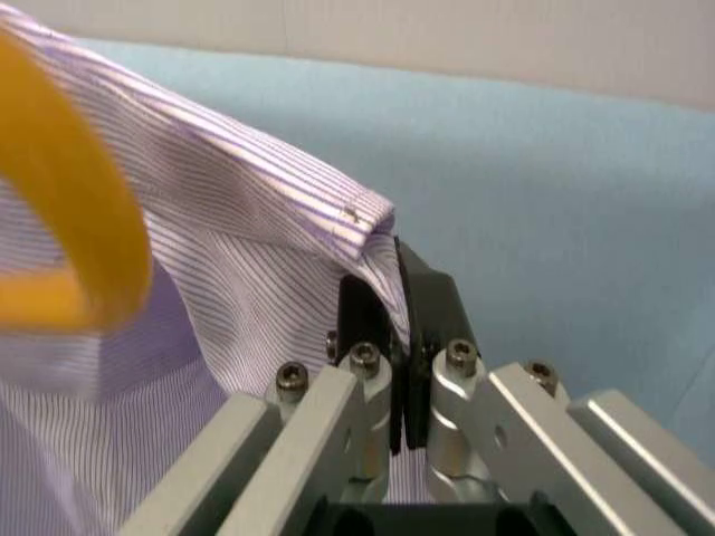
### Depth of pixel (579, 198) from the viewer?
Approximately 38.4 centimetres.

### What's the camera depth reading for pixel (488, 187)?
Approximately 42.1 centimetres.

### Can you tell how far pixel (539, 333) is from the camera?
Approximately 45.7 centimetres.

